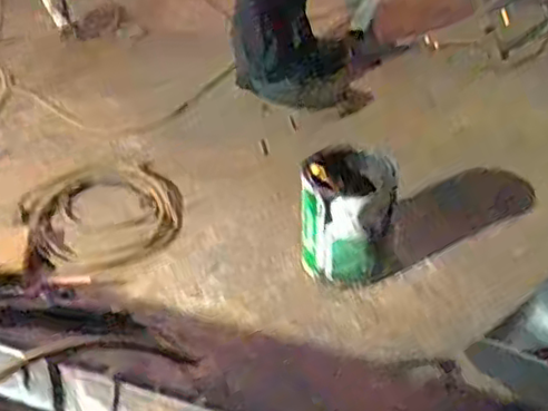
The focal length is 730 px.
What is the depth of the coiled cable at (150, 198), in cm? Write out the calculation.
Edge pixels: (25, 232), (182, 200)
True span ≈ 32.1 cm
Apparent span = √((182 - 25)² + (232 - 200)²) = 160 px
Distance = focal length × true span / apparent span = 730 × 32.1 / 160 = 146.5 cm
